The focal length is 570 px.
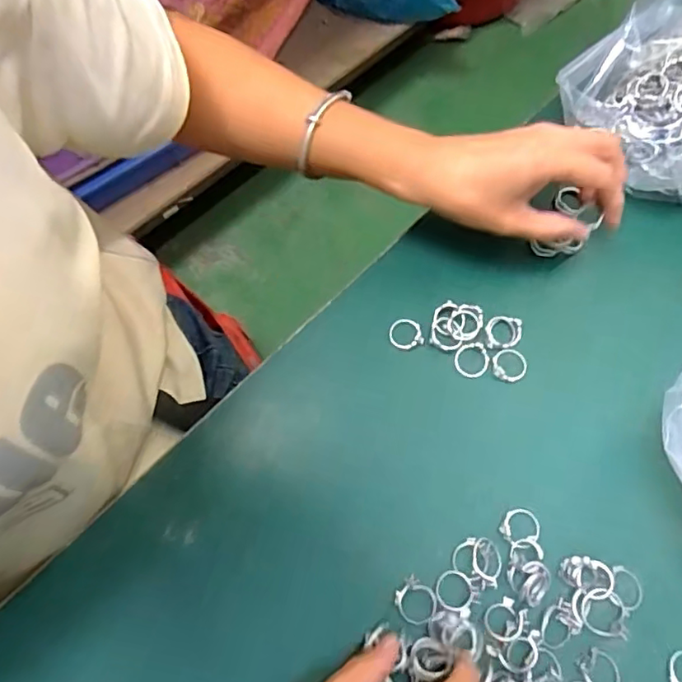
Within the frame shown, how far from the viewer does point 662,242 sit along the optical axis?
1.277 feet

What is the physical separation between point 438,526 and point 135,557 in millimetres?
172

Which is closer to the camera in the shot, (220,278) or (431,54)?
(220,278)

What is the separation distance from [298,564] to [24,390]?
18.2 cm

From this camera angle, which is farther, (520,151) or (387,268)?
(387,268)

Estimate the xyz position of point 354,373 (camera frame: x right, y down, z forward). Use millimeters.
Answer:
(10, 20, 370)

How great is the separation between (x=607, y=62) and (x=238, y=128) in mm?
265

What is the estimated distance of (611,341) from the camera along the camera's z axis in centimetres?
37.5

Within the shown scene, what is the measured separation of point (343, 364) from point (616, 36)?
302 mm

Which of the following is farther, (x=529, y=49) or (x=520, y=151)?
(x=529, y=49)

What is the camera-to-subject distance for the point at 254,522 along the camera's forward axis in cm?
34.5

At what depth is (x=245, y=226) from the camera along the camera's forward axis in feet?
4.043

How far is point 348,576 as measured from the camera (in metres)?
0.331

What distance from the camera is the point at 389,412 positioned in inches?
14.21

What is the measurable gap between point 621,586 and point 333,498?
0.169 metres

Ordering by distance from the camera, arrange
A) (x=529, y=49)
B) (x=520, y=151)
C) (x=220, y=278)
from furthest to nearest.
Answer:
(x=529, y=49), (x=220, y=278), (x=520, y=151)

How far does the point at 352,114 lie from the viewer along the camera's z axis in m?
0.354

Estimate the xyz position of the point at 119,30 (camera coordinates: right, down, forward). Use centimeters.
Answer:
(-10.0, -14.2, 26.0)

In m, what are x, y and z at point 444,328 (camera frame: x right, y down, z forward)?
(0.068, -0.009, 0.369)

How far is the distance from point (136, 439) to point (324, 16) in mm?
1093

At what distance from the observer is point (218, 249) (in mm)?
1223

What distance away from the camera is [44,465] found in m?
0.249

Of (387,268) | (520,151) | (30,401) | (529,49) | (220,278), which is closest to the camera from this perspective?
(30,401)
